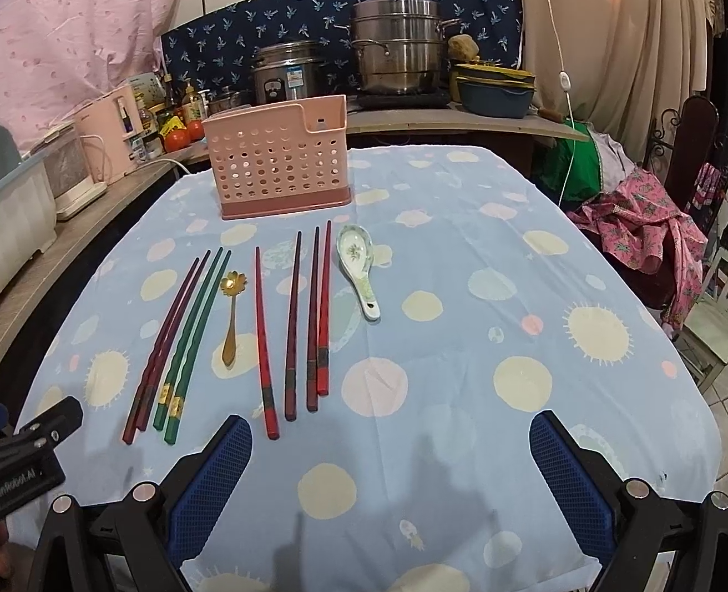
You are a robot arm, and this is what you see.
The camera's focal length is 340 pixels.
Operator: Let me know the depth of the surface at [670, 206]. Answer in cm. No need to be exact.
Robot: 72cm
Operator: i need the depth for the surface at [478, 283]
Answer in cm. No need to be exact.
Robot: 30cm
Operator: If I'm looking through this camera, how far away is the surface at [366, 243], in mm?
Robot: 351mm
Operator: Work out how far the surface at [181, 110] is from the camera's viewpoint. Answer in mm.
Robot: 1021mm
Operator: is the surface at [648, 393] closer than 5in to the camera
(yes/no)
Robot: no
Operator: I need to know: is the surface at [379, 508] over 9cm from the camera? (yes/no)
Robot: yes
